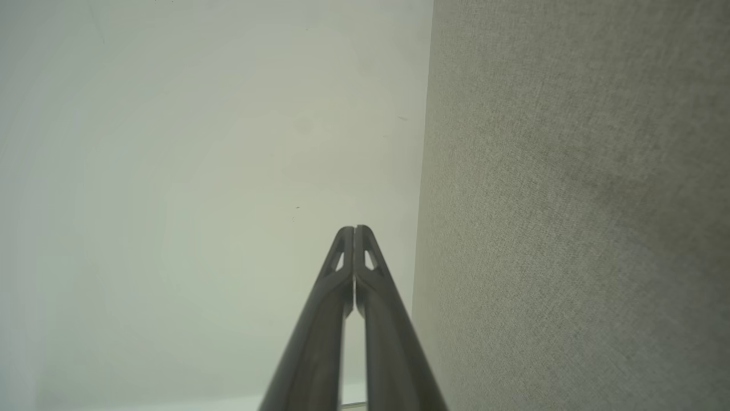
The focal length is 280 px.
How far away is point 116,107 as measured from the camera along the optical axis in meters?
0.419
